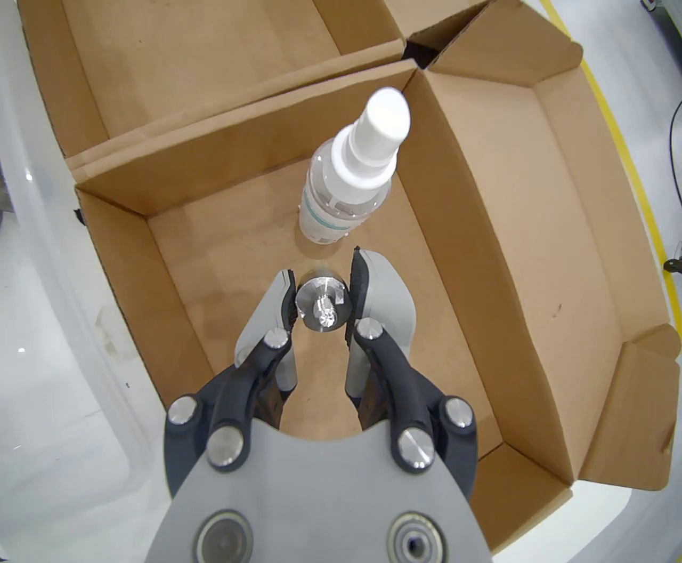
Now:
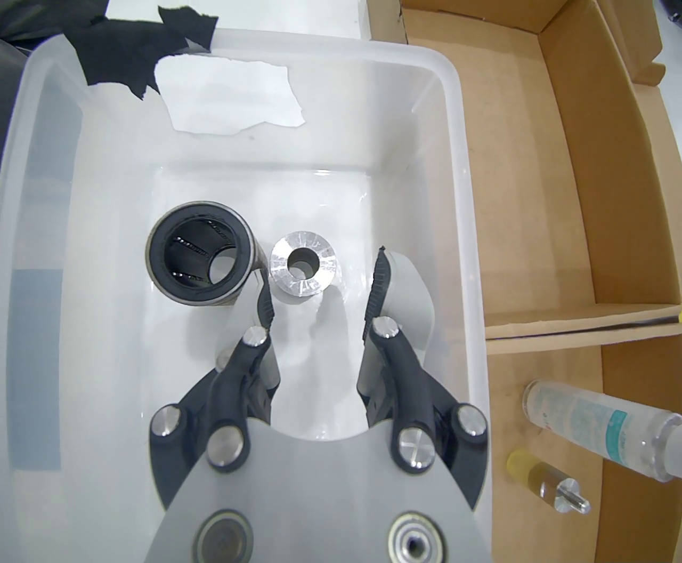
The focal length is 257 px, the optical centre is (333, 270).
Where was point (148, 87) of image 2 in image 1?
out of view
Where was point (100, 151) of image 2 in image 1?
out of view
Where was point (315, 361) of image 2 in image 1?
[68, 262]
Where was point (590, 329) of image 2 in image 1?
[256, 103]
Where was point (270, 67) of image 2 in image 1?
out of view
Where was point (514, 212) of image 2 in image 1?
[233, 43]
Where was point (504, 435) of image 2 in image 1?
[293, 265]
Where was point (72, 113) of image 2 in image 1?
out of view
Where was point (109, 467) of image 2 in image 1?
out of view
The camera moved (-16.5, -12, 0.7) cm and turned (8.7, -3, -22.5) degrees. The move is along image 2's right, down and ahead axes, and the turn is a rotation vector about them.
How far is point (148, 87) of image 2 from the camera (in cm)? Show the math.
In image 1: out of view, so can't triangulate
Estimated depth: about 12.4 cm
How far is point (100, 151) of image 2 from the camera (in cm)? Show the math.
In image 1: out of view, so can't triangulate
Estimated depth: about 14.9 cm
